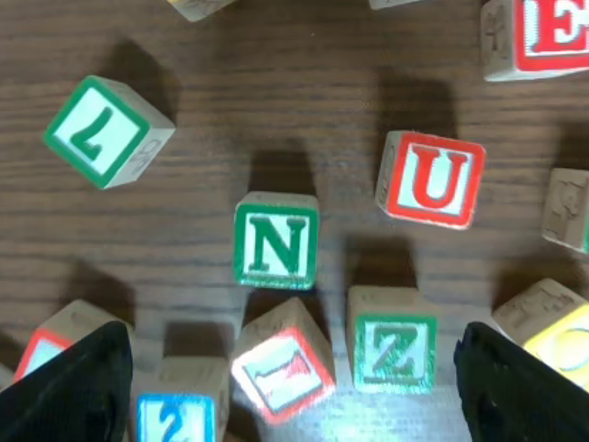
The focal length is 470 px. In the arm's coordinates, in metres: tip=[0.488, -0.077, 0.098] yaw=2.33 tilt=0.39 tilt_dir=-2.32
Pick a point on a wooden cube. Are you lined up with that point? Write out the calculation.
Wooden cube: at (545, 16)
Going straight down, the gripper lands at: (292, 266)
Offset right in the image ≈ 0.085 m
Offset up in the image ≈ 0.086 m
Image right, in the arm's axes = (cos(yaw), sin(yaw)) = (cos(2.33), sin(2.33)) = (-0.688, 0.725)
Image up, in the arm's axes = (-sin(yaw), cos(yaw)) = (-0.725, -0.688)
Move = offset right × image right + offset up × image up = 0.085 × (-0.688, 0.725) + 0.086 × (-0.725, -0.688) = (-0.121, 0.002) m
New position = tip + move = (0.488, -0.077) + (-0.121, 0.002) = (0.367, -0.075) m
Length of the move = √((-0.121)² + 0.002²) = 0.121 m
Lined up (within 0.02 m)? 0.121 ≥ 0.02, so no
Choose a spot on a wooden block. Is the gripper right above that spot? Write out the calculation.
Wooden block: at (281, 355)
Going straight down, the gripper lands at: (292, 266)
Offset right in the image ≈ -0.003 m
Offset up in the image ≈ -0.033 m
Image right, in the arm's axes = (cos(yaw), sin(yaw)) = (cos(2.33), sin(2.33)) = (-0.688, 0.725)
Image up, in the arm's axes = (-sin(yaw), cos(yaw)) = (-0.725, -0.688)
Move = offset right × image right + offset up × image up = -0.003 × (-0.688, 0.725) + (-0.033) × (-0.725, -0.688) = (0.026, 0.021) m
New position = tip + move = (0.488, -0.077) + (0.026, 0.021) = (0.514, -0.056) m
Length of the move = √(0.026² + 0.021²) = 0.033 m
Lined up (within 0.02 m)? 0.033 ≥ 0.02, so no
